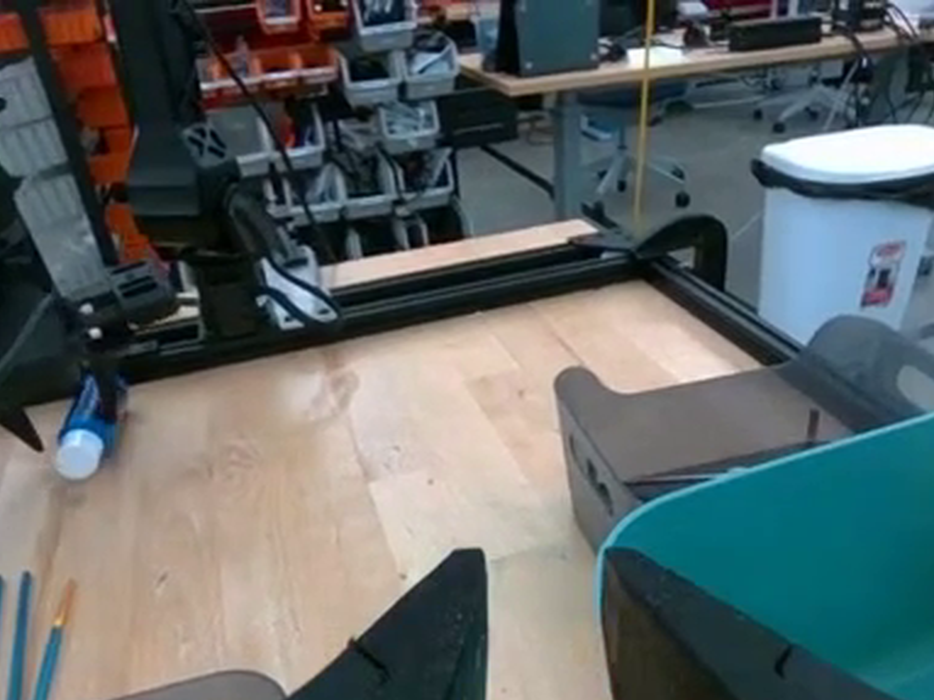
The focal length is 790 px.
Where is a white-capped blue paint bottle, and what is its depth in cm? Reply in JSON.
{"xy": [89, 435], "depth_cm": 51.1}
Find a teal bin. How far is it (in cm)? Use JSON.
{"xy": [881, 545], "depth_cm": 30.7}
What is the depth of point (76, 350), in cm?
43.0
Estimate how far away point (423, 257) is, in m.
0.786
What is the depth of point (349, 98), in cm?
207.0
